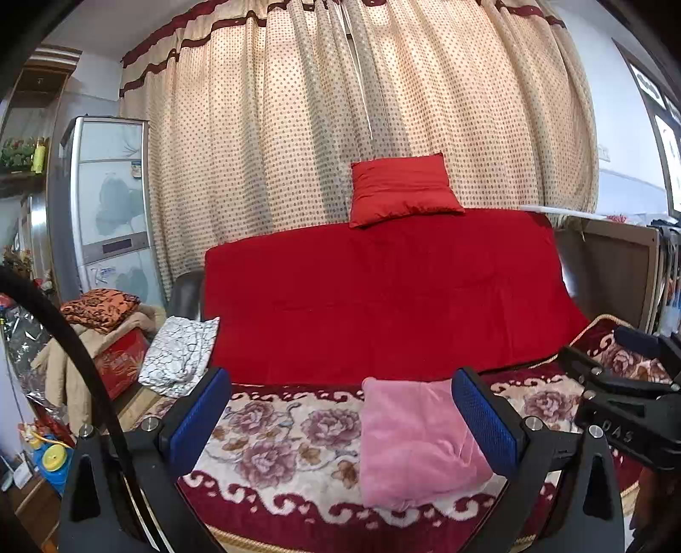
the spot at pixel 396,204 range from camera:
84 cm.
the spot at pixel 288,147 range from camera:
100 cm.
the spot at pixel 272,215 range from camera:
110 cm.
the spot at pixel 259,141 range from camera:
100 cm.
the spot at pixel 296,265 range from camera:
89 cm.
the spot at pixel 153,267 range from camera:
113 cm.
